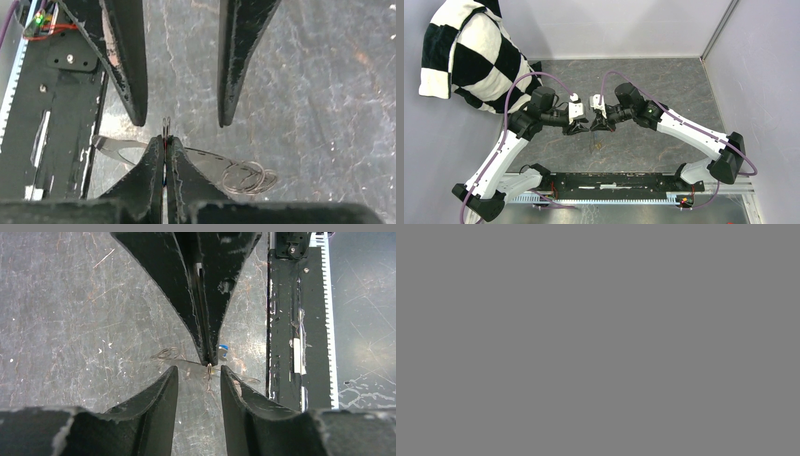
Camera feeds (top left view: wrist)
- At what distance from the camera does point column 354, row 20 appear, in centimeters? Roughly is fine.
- Approximately 46 centimeters
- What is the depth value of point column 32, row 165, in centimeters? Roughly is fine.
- Approximately 38 centimeters
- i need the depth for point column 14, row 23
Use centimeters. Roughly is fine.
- Approximately 43 centimeters
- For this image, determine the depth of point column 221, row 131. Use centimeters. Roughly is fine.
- Approximately 40 centimeters
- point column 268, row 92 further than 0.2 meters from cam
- Yes
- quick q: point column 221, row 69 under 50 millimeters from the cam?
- No
